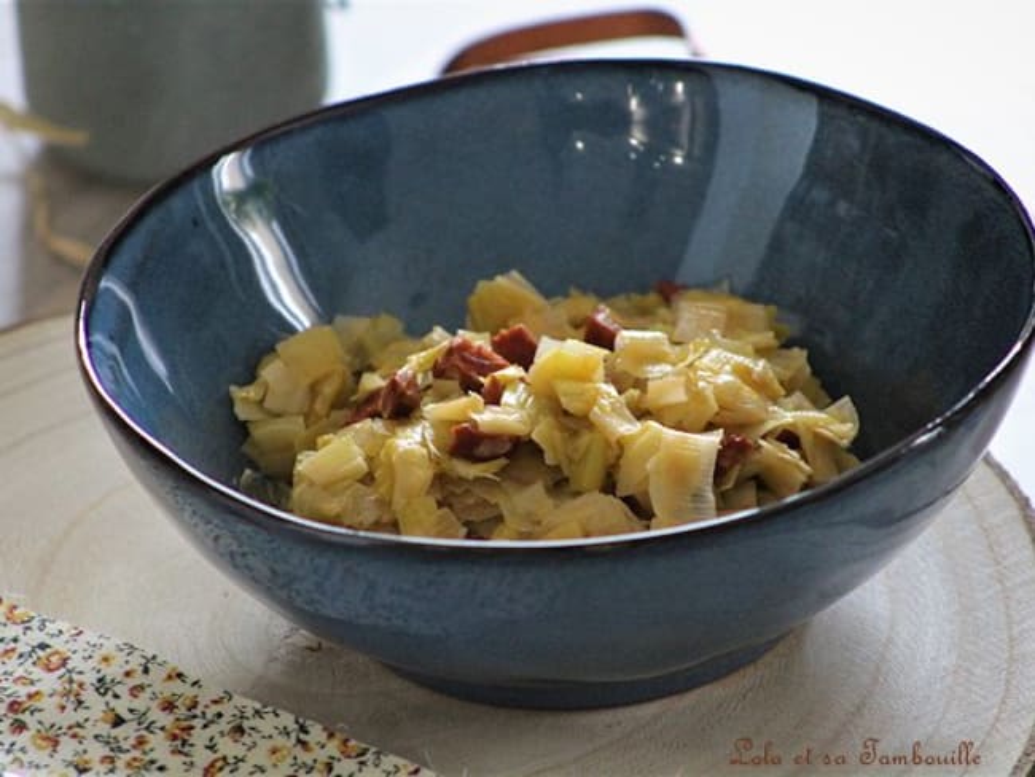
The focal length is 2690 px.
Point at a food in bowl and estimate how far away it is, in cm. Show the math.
Pixel: (545, 414)
Endpoints: (249, 429), (851, 405)
Size in pixels = √((851 − 249)² + (429 − 405)²) = 602 px
Real size ≈ 12.1 cm
Distance from the camera = focal length × real size / size in pixels = 2690 × 12.1 / 602 = 54.1 cm
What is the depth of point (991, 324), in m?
0.54
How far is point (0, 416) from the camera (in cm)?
61.3
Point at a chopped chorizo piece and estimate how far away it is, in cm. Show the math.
Pixel: (467, 363)
Endpoints: (432, 367), (508, 362)
Size in pixels = √((508 − 432)² + (367 − 362)²) = 76 px
Real size ≈ 1.6 cm
Distance from the camera = focal length × real size / size in pixels = 2690 × 1.6 / 76 = 56.6 cm
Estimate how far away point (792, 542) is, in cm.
46.9
